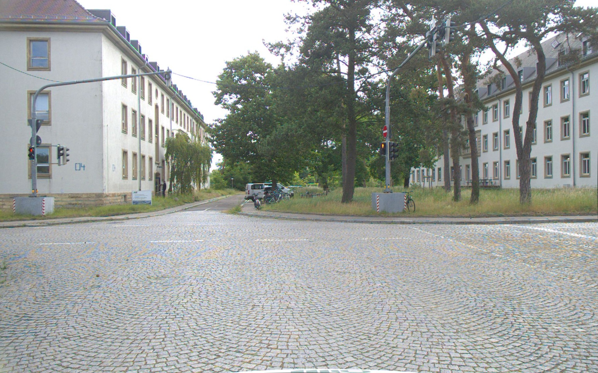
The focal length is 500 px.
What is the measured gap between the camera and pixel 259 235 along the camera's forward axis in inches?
607

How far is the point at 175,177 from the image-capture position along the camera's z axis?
55.2 meters

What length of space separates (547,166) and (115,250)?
49.9 m

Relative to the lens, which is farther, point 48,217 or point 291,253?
point 48,217

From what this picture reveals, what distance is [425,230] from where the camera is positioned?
16.8 m

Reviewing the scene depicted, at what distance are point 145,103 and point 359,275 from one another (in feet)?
138

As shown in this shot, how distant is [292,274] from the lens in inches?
340

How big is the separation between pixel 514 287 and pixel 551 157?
160ft

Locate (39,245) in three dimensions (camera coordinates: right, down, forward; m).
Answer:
(-7.13, 1.59, 13.57)

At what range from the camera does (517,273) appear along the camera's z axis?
346 inches

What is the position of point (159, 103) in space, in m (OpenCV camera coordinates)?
(-15.17, -8.06, 52.75)

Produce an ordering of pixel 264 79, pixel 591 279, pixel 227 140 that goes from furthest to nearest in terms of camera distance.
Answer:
pixel 264 79
pixel 227 140
pixel 591 279

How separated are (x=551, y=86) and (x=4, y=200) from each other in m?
49.4

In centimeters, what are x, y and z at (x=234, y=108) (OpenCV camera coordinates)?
(-589, -605, 4263)

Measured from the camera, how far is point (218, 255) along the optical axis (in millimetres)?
11119

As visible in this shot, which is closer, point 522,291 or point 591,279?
point 522,291

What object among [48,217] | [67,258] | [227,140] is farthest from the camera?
[227,140]

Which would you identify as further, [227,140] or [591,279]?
[227,140]

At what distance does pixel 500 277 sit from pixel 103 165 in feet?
103

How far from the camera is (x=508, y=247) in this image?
12630 millimetres

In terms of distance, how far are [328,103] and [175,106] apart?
117ft

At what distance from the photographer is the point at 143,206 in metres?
32.6

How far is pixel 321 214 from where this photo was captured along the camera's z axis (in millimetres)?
25725
